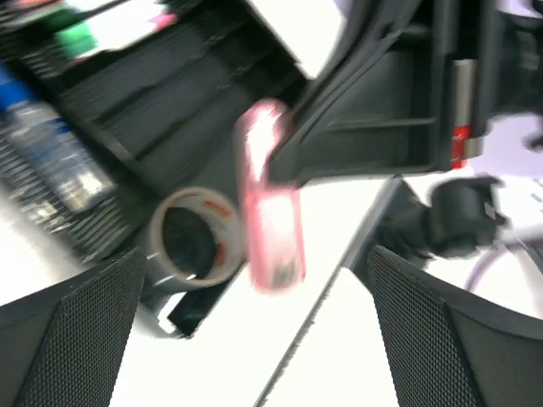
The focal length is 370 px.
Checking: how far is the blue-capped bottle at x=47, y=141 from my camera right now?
about 27.7 centimetres
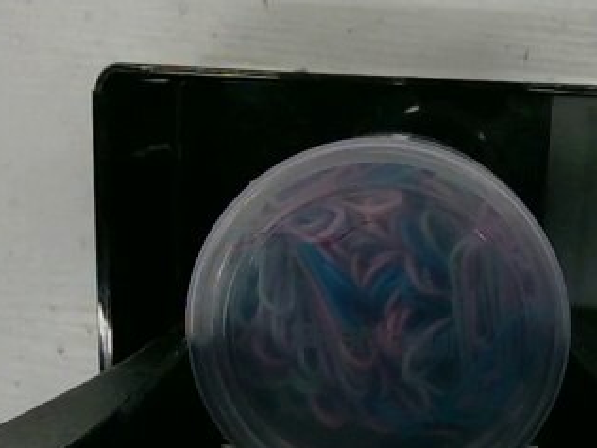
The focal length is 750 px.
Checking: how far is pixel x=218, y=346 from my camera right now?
about 12.4 centimetres
